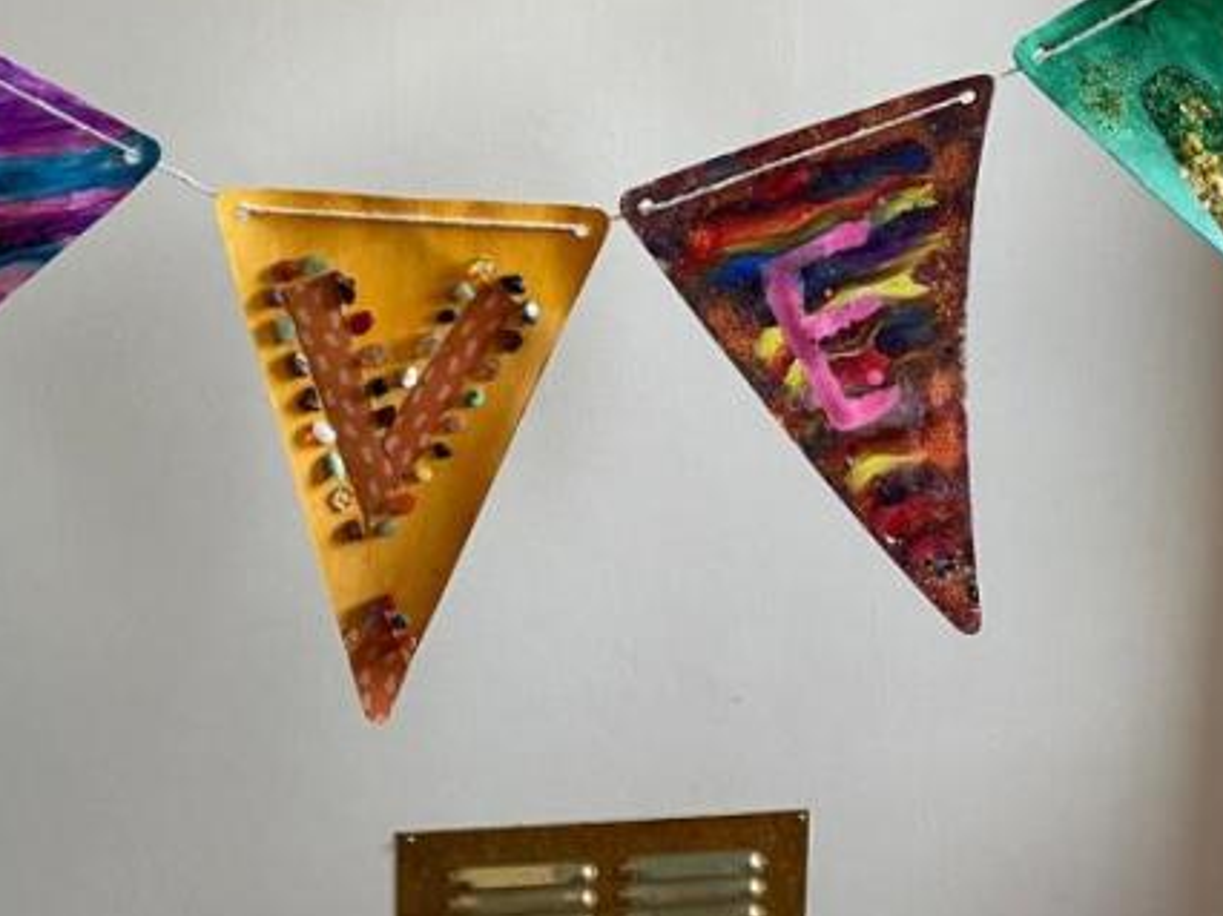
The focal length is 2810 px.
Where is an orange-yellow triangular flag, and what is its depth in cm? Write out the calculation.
Position in the image: (397, 380)
Edge pixels: (368, 713), (414, 202)
Size in pixels = sqrt((414 - 368)**2 + (713 - 202)**2) = 513 px
Actual size ~ 27.5 cm
Depth = focal length * actual size / size in pixels = 2810 * 27.5 / 513 = 150.6 cm
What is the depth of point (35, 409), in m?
1.744
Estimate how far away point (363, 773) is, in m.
1.815
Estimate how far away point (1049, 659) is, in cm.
185.9
